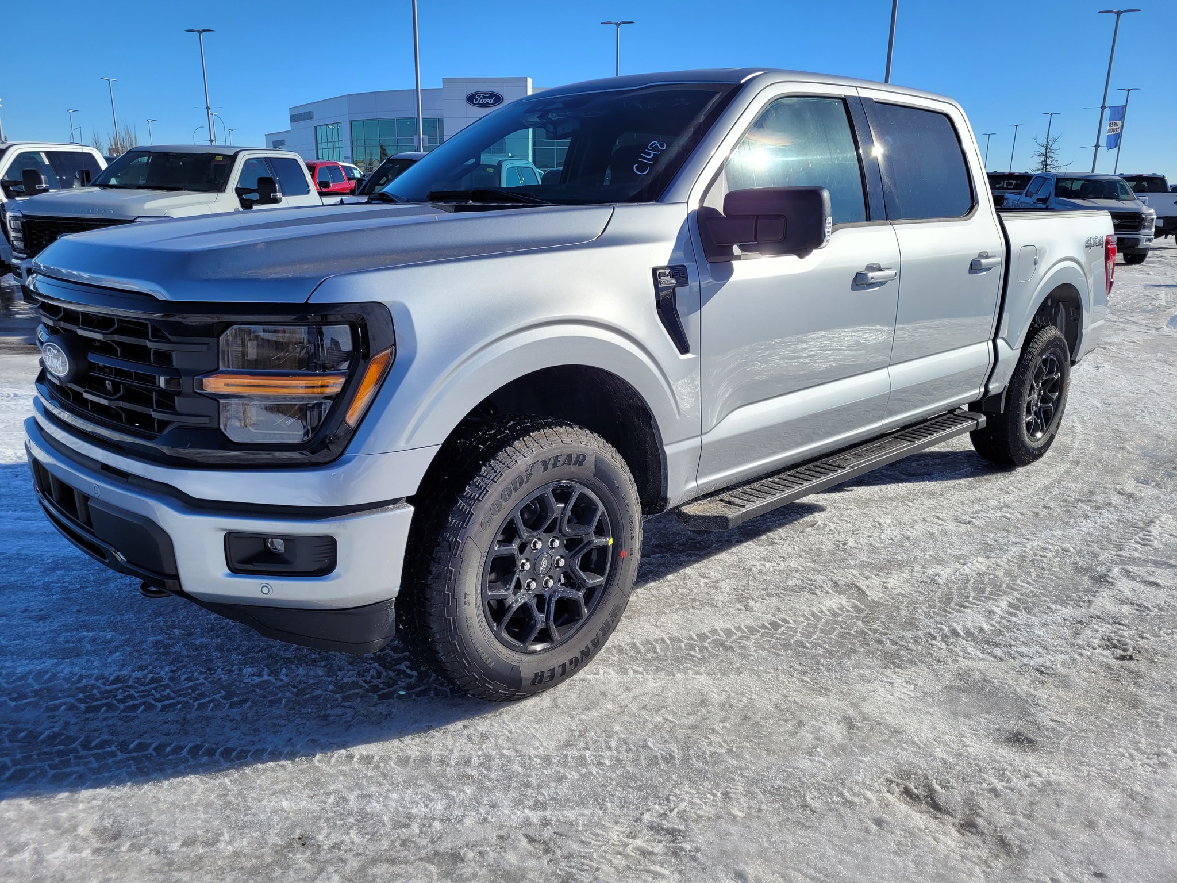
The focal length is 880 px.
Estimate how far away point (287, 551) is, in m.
2.065
